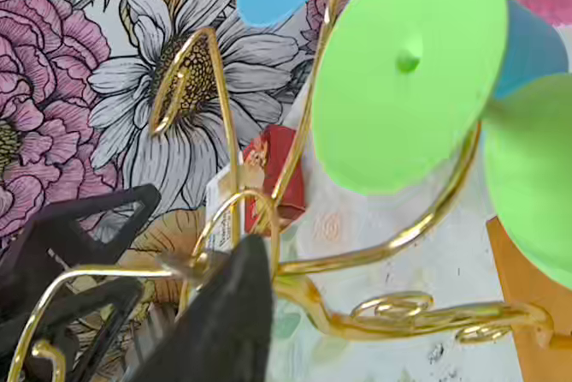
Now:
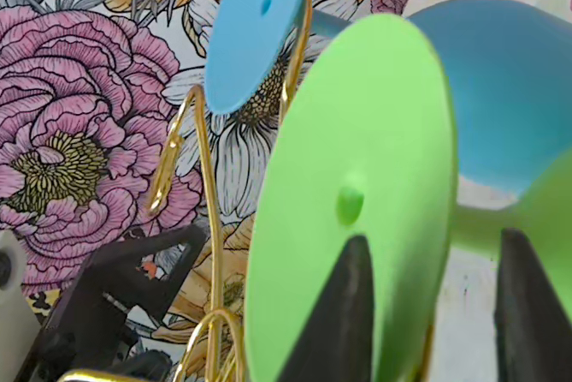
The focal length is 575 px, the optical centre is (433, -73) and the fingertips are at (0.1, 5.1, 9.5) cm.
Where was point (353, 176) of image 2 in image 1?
[410, 44]
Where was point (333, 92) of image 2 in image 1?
out of view
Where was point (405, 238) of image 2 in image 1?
[462, 82]
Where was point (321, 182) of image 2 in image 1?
[380, 51]
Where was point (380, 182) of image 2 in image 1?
[437, 47]
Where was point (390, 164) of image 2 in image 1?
[447, 35]
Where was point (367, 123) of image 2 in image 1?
[425, 8]
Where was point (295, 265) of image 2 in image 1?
[359, 103]
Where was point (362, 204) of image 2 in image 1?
[418, 63]
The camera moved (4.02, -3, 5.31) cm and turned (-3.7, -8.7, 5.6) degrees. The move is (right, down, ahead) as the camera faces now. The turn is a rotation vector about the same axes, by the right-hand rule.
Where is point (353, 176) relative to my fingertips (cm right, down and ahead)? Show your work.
Same point in image 1: (410, 44)
Lens distortion: small
Corrected for the turn = (410, 44) rotated by (3.7, 8.7, -5.6) degrees = (507, 4)
Shift in y = 4 - 176 = -172 px
Pixels from centre = 4 - (-73) = 77 px
Depth = (focal length * move down - pixels from centre * move ahead) / shift = (575 * (-3) - 77 * 5.31) / (-172) = (-1725 - 408.87) / (-172) = -2133.87 / (-172) = 12.4 cm
Right of the camera: about -1.7 cm
Down from the camera: about 5.0 cm
Offset = (right, down, depth) - fingertips = (-1.7, 5.0, 12.4) - (0.1, 5.1, 9.5) = (-1.8, -0.1, 2.9) cm
Between the fingers? no
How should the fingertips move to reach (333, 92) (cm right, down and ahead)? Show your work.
Same point in image 1: out of view, so can't triangulate
Depth: about 12.9 cm
Right of the camera: about -2.2 cm
Down from the camera: about 3.4 cm
Offset = (right, down, depth) - fingertips = (-2.2, 3.4, 12.9) - (0.1, 5.1, 9.5) = (-2.3, -1.7, 3.4) cm
Between the fingers? no
